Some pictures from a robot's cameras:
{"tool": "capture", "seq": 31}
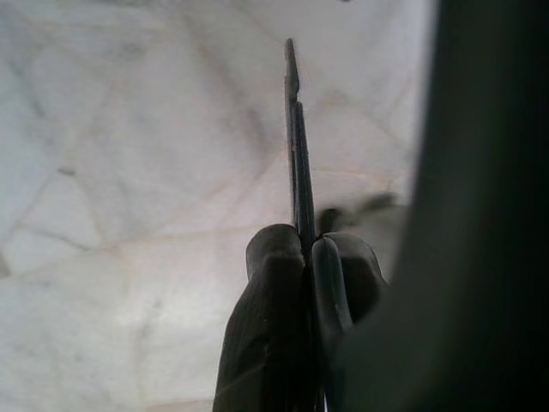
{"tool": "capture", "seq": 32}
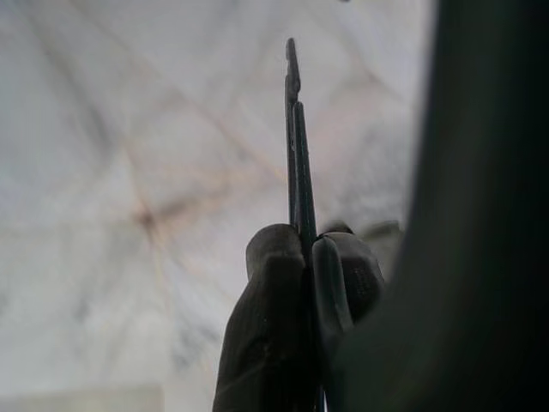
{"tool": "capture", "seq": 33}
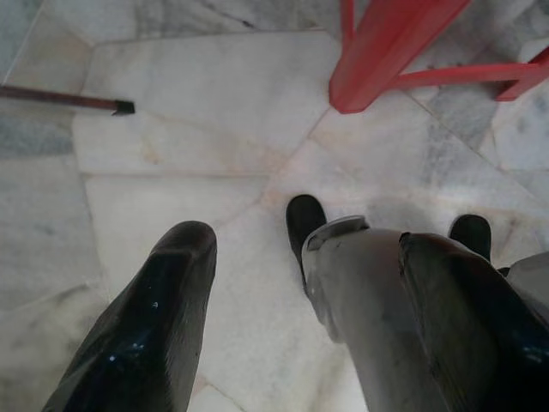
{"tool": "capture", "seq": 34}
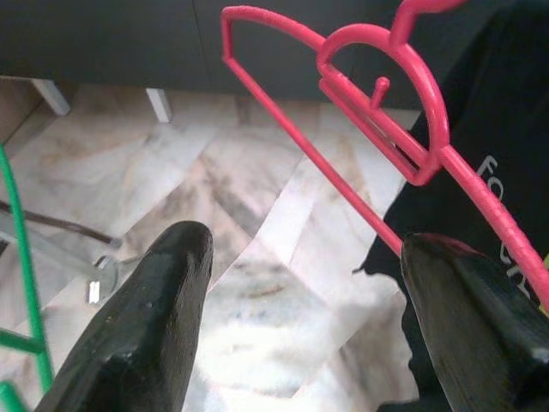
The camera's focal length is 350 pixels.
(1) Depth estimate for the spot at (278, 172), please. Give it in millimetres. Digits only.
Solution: 1101
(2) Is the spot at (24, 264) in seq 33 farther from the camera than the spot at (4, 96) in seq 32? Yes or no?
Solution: No.
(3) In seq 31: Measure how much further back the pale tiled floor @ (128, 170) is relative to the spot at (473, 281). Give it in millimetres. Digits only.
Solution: 568
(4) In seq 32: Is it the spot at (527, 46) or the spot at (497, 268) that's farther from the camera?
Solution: spot at (527, 46)
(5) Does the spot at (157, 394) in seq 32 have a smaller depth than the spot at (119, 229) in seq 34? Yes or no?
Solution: Yes.
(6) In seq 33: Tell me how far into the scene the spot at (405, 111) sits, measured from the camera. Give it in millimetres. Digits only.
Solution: 626
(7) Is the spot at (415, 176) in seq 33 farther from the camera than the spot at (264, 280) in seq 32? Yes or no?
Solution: Yes.
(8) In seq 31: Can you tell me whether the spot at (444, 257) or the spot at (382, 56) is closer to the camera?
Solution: spot at (444, 257)
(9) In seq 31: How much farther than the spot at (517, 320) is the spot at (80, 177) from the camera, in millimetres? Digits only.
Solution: 584
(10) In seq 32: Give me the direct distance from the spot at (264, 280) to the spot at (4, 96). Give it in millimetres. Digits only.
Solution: 986
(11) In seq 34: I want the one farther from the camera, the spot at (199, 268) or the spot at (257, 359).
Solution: spot at (257, 359)
